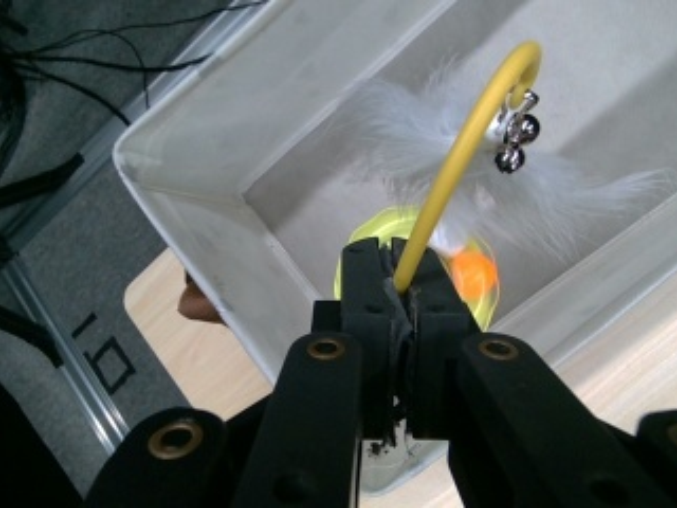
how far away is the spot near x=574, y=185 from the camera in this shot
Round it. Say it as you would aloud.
forty-one centimetres
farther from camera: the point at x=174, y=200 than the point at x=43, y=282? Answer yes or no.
no
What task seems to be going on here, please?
A gripper seems to be picking up or putting down a toy-like item at a plastic bin.
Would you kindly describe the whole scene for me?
A black gripper is seen from above, over a pale plastic bin resting on a light wooden surface. A curved yellow piece, shiny silver bells, white fluff and a yellow-green item with an orange part are in view. Dark cables and a grey floor can be seen to the left.
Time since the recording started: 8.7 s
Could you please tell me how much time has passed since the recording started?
8.7 seconds have passed since the recording started.
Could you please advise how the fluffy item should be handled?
Gently, without crushing or pulling it.
